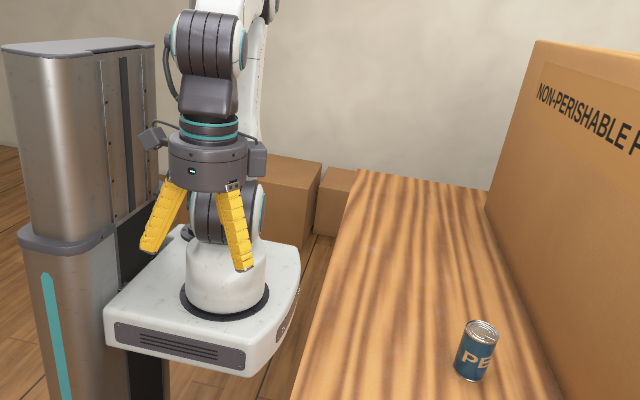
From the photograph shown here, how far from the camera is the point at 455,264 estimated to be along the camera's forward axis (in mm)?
1212

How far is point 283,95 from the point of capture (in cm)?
298.5

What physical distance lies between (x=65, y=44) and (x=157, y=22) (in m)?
2.660

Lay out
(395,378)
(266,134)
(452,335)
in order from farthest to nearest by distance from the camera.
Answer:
(266,134) → (452,335) → (395,378)

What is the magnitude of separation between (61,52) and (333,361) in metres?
0.669

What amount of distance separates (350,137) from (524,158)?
6.012 ft

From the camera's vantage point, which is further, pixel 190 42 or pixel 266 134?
pixel 266 134

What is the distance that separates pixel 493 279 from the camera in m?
1.164

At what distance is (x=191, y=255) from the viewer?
2.233ft

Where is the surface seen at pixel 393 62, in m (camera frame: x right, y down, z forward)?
(0.475, -0.888, 2.777)

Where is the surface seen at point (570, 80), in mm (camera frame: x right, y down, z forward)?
(603, -288, 1036)

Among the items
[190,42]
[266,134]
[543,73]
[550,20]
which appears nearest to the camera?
[190,42]

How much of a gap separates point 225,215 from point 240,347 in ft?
0.888

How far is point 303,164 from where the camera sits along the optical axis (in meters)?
2.773

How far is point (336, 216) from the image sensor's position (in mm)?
2743

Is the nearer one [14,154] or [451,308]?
[451,308]

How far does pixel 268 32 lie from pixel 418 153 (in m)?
1.295

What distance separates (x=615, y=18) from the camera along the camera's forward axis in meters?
2.478

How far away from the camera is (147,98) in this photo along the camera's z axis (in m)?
0.717

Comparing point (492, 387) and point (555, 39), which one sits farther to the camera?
point (555, 39)

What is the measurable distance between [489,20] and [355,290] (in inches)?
87.73

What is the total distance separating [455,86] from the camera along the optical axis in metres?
2.770

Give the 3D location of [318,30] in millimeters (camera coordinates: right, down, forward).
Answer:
(-10, -1095, 2780)
